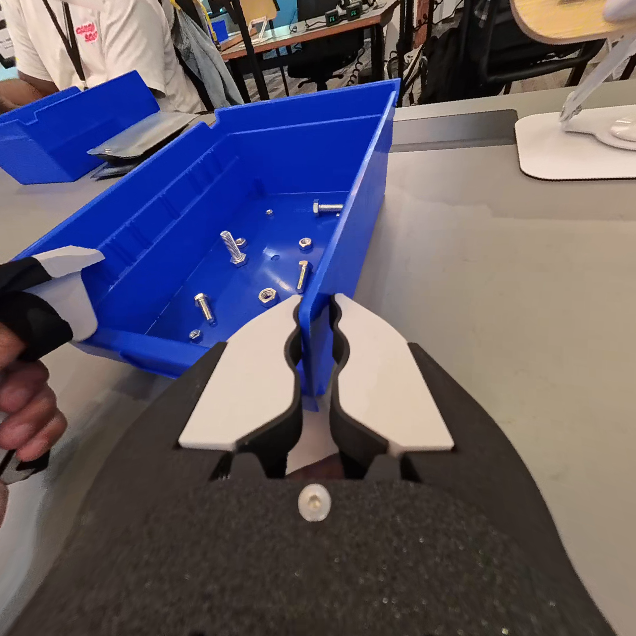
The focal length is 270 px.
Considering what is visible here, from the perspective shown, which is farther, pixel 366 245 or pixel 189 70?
pixel 189 70

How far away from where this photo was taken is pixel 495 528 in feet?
0.151

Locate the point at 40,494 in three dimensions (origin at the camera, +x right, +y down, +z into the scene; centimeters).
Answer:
(-18.7, 11.9, 18.0)

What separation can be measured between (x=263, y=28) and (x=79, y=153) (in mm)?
2232

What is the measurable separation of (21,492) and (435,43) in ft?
7.401

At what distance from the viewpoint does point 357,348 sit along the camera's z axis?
0.302 ft

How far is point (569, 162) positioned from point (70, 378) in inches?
21.13

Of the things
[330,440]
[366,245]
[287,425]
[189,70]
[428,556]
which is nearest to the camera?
[428,556]

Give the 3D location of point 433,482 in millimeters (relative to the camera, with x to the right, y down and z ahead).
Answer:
(24, 34, 56)

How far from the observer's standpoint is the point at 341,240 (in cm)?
13.9

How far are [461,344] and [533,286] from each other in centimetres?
7.9

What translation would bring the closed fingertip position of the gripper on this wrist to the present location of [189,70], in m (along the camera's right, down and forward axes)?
(-0.460, -0.877, 0.813)

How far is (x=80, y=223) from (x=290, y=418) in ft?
0.783

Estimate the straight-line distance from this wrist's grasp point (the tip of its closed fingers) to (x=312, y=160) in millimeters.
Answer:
247

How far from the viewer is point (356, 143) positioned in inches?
11.27

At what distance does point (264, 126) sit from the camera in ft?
1.006

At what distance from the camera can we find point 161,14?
2.555 ft

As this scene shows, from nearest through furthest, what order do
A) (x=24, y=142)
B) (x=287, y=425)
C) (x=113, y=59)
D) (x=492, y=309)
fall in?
(x=287, y=425), (x=492, y=309), (x=24, y=142), (x=113, y=59)

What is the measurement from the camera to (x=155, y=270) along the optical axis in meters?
0.256

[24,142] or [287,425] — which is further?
[24,142]

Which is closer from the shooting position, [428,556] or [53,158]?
[428,556]

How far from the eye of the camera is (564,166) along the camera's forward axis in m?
0.280

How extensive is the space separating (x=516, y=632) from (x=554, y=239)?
282mm

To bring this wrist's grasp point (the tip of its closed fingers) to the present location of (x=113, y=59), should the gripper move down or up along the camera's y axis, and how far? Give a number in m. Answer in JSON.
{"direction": "up", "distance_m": 0.699}

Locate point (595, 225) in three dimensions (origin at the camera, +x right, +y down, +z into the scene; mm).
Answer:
(238, -79, 229)

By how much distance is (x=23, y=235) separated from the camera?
39.8 cm

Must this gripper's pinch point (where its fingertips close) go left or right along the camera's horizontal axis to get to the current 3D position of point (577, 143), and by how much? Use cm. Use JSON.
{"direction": "right", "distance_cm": 29.3}
